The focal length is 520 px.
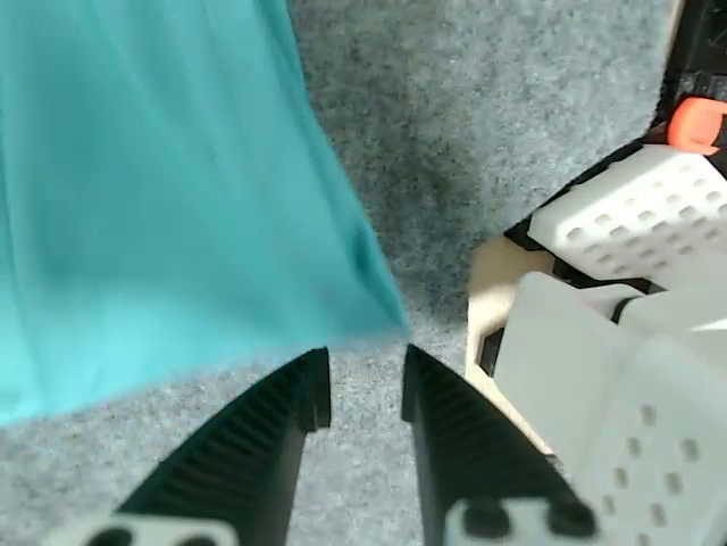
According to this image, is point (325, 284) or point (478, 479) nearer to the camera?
point (478, 479)

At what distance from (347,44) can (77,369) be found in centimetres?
12.0

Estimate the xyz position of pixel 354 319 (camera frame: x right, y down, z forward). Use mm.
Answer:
(0, 16, 163)

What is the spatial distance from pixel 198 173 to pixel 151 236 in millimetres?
22

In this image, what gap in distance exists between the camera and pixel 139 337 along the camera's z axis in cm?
15.4

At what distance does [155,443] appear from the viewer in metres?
0.175

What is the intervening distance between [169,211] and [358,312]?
2.48 inches

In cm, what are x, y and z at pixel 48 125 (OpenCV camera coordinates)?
(-7.0, -3.3, 12.0)

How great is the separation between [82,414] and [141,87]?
0.335 ft

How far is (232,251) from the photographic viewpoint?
14.8 centimetres

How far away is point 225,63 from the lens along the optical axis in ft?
0.404

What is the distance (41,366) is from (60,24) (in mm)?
93

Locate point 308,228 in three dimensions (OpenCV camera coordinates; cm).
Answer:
(-1.3, -1.1, 14.7)

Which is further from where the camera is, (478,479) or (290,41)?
(290,41)

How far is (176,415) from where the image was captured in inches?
6.78

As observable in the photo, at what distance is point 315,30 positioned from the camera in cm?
12.9

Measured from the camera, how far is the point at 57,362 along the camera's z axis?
150 mm

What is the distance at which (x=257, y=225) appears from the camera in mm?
145

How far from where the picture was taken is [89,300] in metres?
0.144

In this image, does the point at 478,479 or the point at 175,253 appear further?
the point at 175,253

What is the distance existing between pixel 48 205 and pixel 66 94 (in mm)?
28
